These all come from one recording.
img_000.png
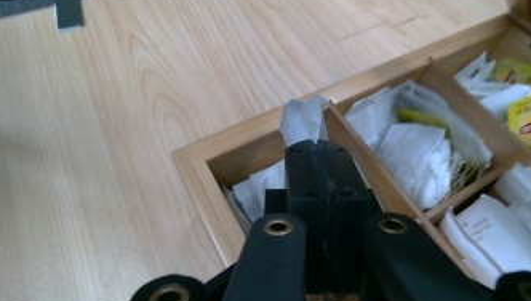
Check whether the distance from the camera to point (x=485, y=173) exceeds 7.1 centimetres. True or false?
True
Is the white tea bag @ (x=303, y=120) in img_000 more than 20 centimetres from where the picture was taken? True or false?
False
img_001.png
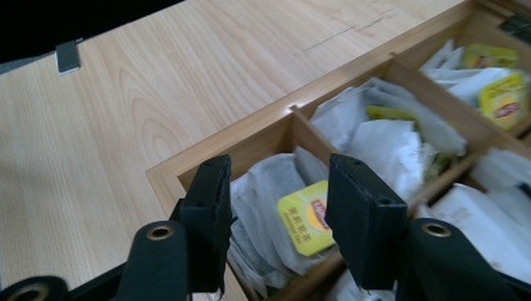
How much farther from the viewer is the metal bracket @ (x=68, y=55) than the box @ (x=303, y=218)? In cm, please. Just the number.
16.9
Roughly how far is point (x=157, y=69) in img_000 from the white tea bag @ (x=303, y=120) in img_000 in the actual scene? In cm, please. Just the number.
18.5
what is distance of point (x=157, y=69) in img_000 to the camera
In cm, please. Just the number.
28.5
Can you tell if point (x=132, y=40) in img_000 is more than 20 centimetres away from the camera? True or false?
True
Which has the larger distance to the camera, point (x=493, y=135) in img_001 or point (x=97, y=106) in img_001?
point (x=97, y=106) in img_001
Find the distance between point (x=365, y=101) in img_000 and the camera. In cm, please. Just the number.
18.1
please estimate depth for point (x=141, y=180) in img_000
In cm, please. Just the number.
23.3
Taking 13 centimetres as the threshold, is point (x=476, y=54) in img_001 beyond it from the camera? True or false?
True
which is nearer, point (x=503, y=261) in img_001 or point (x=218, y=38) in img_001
point (x=503, y=261) in img_001
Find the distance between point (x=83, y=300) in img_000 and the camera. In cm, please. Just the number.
19.4
